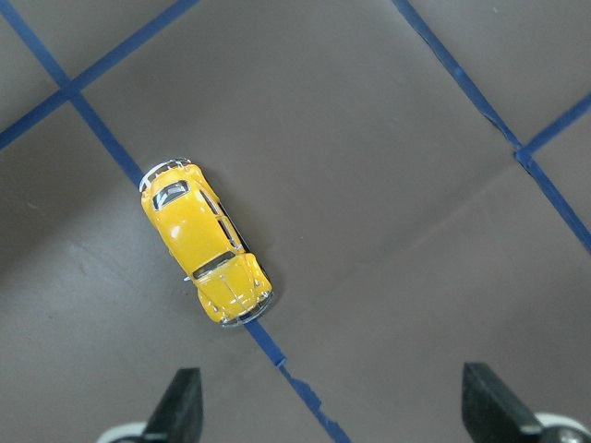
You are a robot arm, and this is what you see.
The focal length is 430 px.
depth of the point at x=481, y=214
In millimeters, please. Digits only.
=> 326
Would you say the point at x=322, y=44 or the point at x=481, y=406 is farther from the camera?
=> point at x=322, y=44
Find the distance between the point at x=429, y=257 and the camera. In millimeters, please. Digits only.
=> 323
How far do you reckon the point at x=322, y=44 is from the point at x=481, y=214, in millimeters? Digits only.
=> 177
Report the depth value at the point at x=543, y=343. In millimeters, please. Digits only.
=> 323
